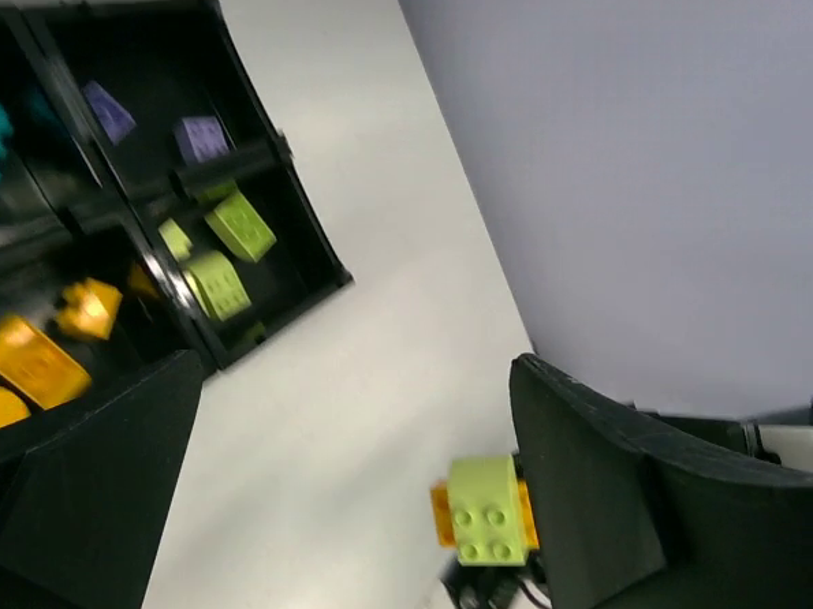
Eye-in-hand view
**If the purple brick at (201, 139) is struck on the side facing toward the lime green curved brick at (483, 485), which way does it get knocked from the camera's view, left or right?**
left

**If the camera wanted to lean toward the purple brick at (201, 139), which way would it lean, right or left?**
left

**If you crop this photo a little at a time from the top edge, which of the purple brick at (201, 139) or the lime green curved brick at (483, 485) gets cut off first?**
the purple brick

